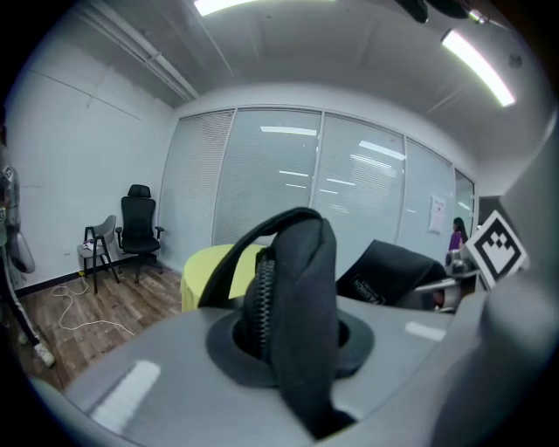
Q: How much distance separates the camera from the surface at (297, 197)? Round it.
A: 140cm
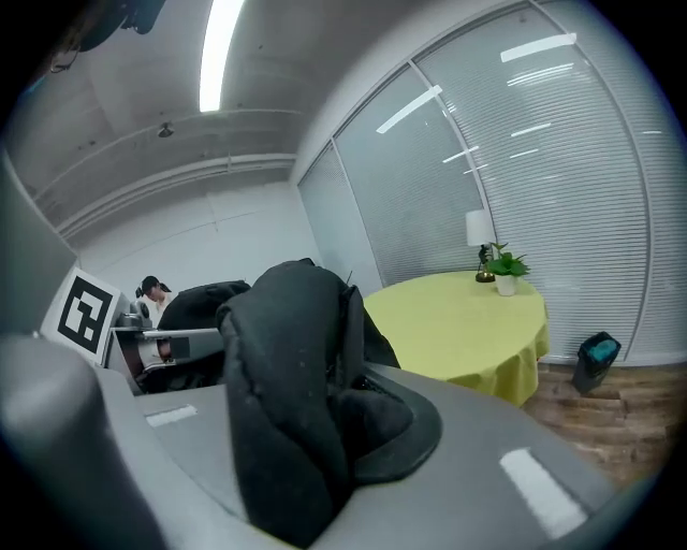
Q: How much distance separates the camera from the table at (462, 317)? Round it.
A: 56cm
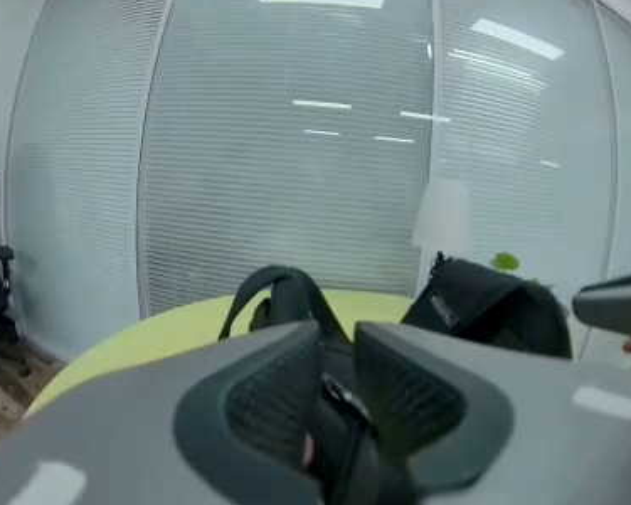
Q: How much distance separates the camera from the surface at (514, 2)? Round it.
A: 61cm
